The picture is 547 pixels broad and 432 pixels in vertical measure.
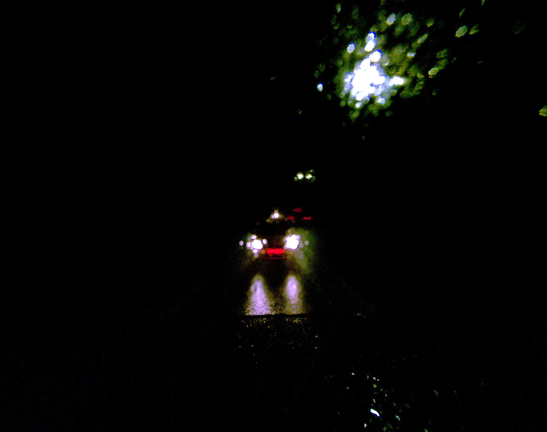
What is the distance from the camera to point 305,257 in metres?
7.68

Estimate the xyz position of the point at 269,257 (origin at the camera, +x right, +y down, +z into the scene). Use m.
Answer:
(-0.17, 1.25, 6.06)

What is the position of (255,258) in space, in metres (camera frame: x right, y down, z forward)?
(-0.59, 1.29, 6.13)

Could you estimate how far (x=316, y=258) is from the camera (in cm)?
745

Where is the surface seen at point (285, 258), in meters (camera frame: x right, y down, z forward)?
(0.35, 1.28, 6.05)

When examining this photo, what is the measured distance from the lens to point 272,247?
6180 mm

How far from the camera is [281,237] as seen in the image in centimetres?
677

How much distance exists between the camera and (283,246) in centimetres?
620

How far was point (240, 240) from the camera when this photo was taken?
14531 millimetres

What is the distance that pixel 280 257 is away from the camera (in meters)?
6.08

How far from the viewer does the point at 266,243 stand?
6196 mm

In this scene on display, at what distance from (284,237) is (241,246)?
5.34 meters

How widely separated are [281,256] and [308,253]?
2.86m

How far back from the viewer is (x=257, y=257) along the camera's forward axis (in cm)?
614
